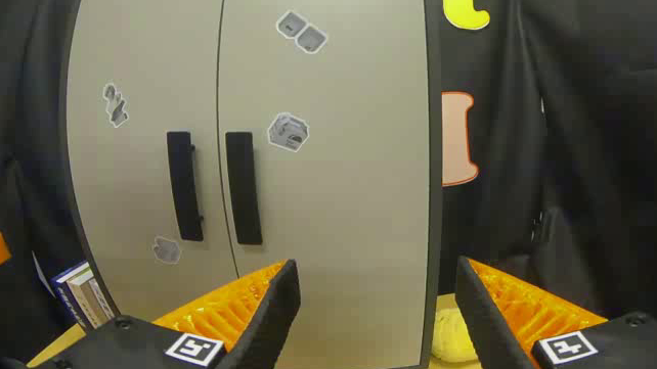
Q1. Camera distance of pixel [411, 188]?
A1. approx. 0.40 m

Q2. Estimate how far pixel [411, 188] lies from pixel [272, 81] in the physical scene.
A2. approx. 0.22 m

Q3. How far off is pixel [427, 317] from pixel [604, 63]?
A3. approx. 0.70 m

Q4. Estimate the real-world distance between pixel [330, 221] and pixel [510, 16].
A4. approx. 0.99 m

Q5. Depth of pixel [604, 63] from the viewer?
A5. approx. 0.49 m

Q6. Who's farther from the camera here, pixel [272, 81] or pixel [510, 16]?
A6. pixel [510, 16]

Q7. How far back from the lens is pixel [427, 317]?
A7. approx. 0.45 m

